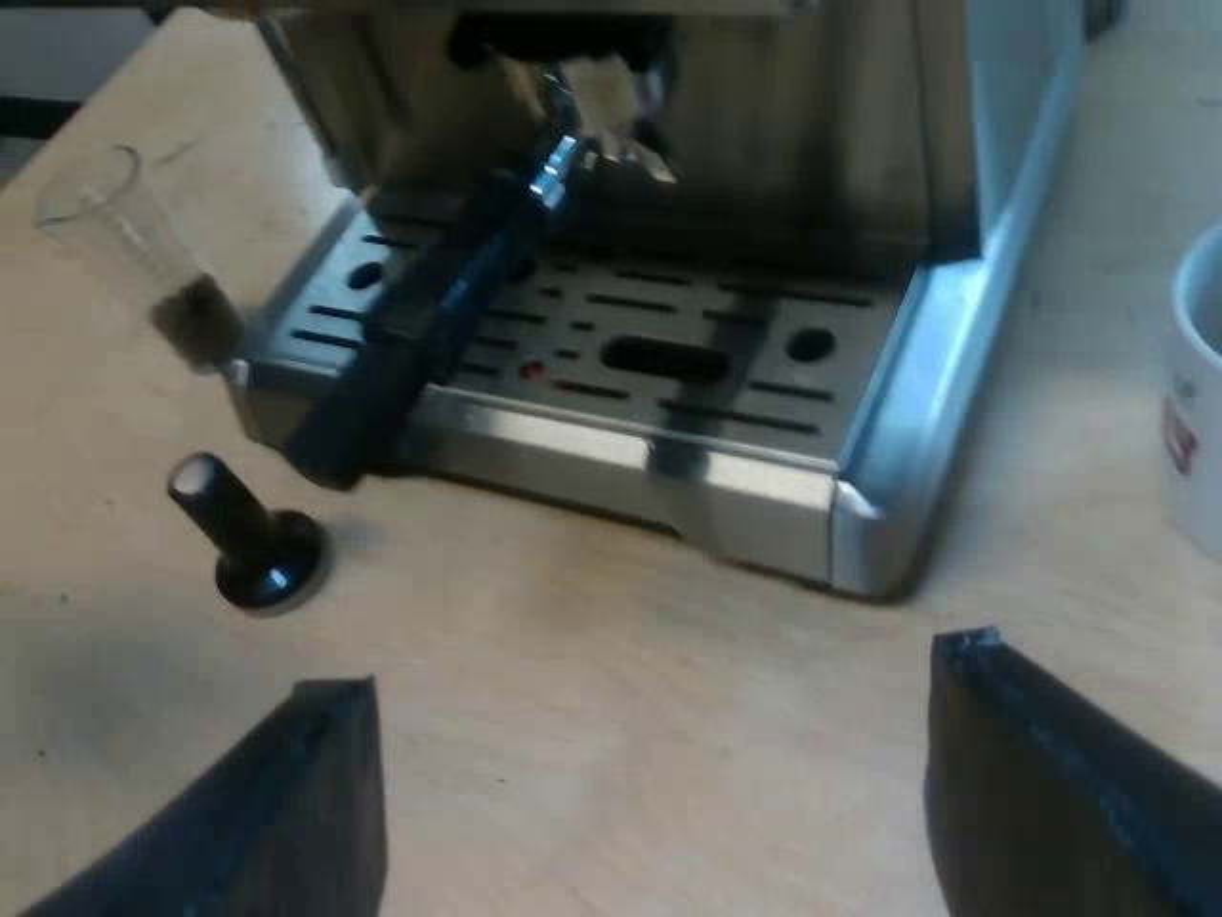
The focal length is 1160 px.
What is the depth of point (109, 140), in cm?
80.2
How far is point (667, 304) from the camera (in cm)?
48.1
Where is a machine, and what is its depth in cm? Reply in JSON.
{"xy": [571, 459], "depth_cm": 45.6}
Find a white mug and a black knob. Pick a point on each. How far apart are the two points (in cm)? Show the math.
White mug: at (1194, 402), depth ≈ 37.0 cm
Black knob: at (249, 535), depth ≈ 49.2 cm
Difference across the image ≈ 34.0 cm
Depth difference = 49.2 − 37.0 = 12.2 cm
Straight-line distance = √(difference across the image² + depth difference²) = √(34.0² + 12.2²) = 36.1 cm
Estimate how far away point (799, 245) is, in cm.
48.0
